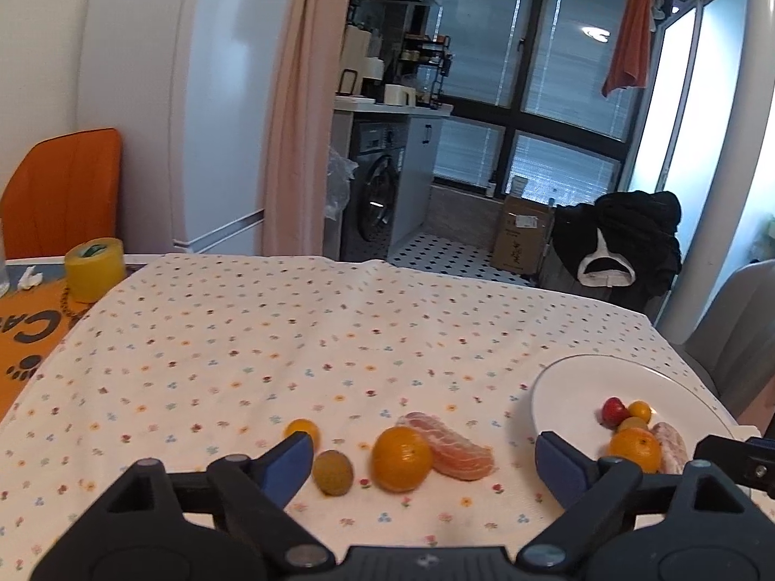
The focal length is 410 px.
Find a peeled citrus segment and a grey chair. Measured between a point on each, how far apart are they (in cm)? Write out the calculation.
Peeled citrus segment: at (458, 451), depth ≈ 25.3 cm
Grey chair: at (768, 316), depth ≈ 81.3 cm
Gap in the image plane ≈ 92.6 cm
Depth gap = 81.3 − 25.3 = 56.0 cm
Total distance = √(gap in the image plane² + depth gap²) = √(92.6² + 56.0²) = 108.2 cm
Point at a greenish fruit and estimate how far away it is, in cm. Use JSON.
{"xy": [333, 472], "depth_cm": 22.4}
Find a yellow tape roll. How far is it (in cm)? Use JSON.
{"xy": [94, 269], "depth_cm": 32.9}
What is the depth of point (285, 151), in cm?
103.4
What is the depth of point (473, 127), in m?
2.510
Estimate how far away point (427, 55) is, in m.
2.215
